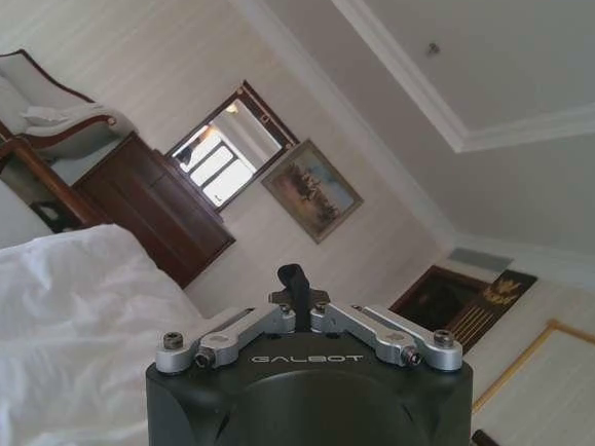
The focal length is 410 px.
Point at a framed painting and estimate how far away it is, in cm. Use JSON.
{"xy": [306, 184], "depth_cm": 379.7}
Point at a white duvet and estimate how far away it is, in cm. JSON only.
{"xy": [56, 320], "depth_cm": 76.3}
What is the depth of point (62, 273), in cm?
90.6
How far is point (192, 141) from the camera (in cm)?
360.7
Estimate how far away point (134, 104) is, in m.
3.548
